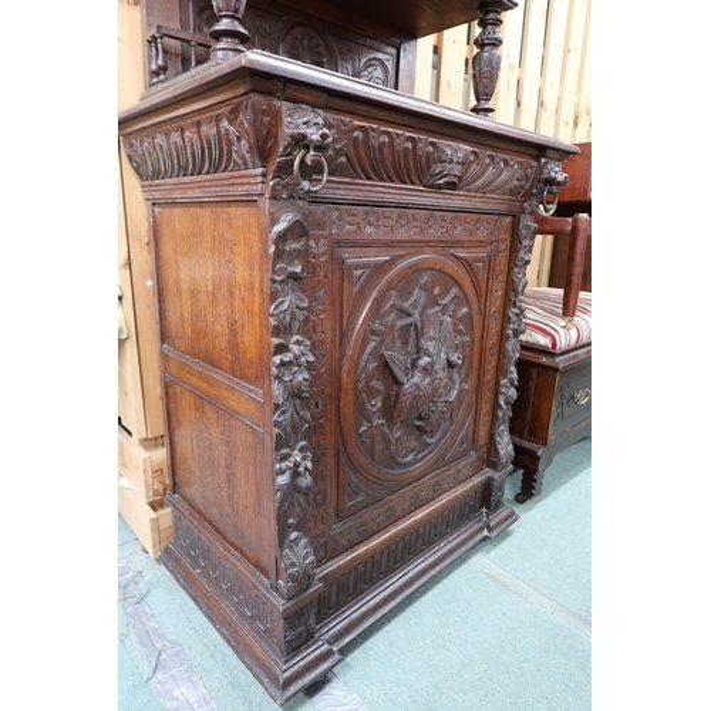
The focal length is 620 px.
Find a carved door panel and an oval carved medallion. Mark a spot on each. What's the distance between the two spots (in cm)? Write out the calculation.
Carved door panel: at (404, 357), depth ≈ 123.1 cm
Oval carved medallion: at (407, 370), depth ≈ 123.3 cm
Offset across the image ≈ 2.6 cm
Depth offset = 123.3 - 123.1 = 0.2 cm
Straight-line distance = √(offset across the image² + depth offset²) = √(2.6² + 0.2²) = 2.6 cm
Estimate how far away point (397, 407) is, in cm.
123.3
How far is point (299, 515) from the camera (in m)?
1.108
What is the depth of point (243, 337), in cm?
105.7
